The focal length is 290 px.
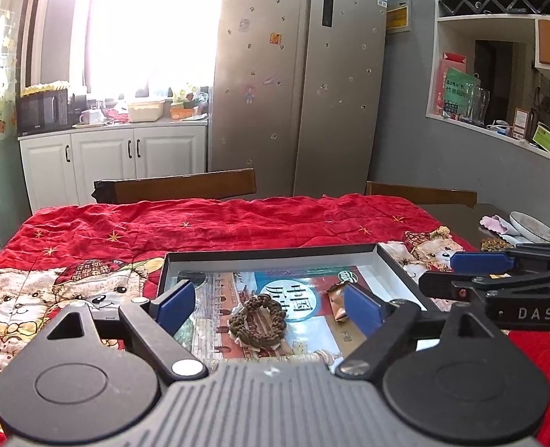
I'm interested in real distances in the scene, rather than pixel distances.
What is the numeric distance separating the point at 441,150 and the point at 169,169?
150.9 cm

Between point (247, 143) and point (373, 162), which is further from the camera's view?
point (373, 162)

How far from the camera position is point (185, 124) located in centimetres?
158.7

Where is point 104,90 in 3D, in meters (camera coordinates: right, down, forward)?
(-1.283, -0.996, 1.713)

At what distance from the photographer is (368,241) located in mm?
509

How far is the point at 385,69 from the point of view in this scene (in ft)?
4.607

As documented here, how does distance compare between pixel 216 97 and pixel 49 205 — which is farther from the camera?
pixel 49 205

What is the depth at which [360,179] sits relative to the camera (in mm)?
1602

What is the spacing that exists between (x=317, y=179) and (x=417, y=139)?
58.1cm

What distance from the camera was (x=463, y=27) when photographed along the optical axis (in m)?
0.889

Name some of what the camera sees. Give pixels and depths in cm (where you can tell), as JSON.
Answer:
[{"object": "brown braided cord ring", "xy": [257, 328]}, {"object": "shallow grey-rimmed box lid", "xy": [269, 253], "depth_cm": 39.7}, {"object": "illustrated book", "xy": [238, 290], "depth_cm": 35.7}]

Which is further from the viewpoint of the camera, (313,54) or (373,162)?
(373,162)

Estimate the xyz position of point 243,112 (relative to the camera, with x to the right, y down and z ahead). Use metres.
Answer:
(-0.151, -0.530, 1.302)

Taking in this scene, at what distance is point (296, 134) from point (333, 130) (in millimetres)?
208

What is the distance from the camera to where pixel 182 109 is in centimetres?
168.7

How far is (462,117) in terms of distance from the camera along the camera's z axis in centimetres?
102.1

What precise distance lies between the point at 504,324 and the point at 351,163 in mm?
1518

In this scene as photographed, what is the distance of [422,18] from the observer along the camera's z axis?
105.4 centimetres
